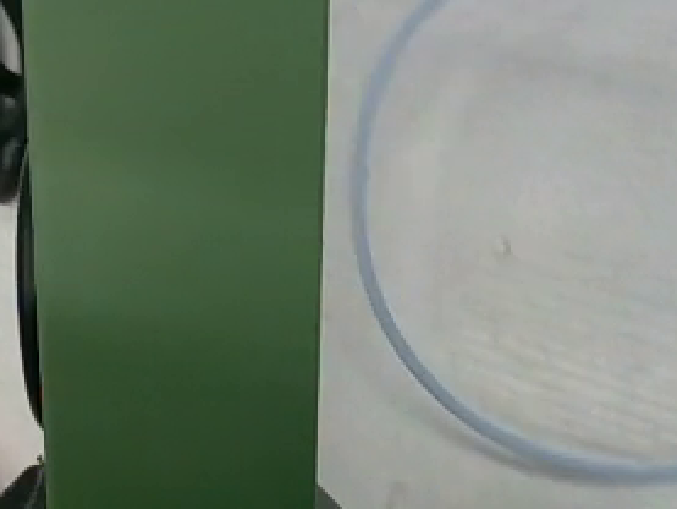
- For point column 404, row 216 and point column 157, row 451, how much farther from the camera is the first?
A. 151 millimeters
B. 240 millimeters
- A. 151 millimeters
- Where along the depth axis is point column 626, row 422, counting from the camera?
A. 231 millimeters
B. 125 millimeters
- A. 231 millimeters
- In this picture, how far from the camera is point column 602, row 177?
A. 132 millimeters
B. 244 millimeters
- B. 244 millimeters
